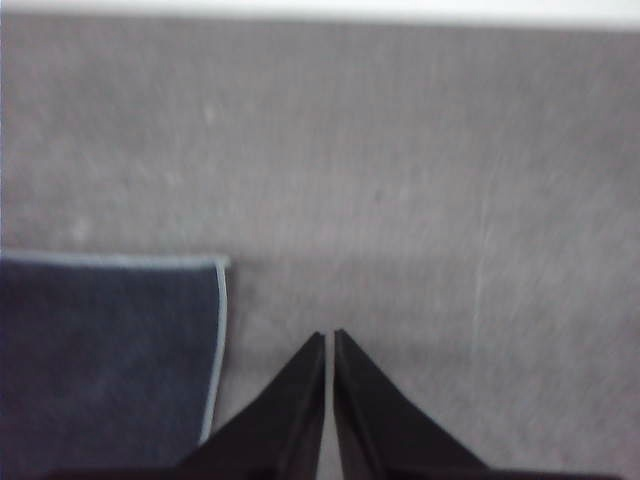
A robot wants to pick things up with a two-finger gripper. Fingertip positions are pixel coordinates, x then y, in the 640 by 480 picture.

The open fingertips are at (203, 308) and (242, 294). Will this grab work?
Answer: Yes

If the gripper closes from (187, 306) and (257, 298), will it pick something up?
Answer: Yes

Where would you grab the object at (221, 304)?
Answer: [[203, 304], [242, 299]]

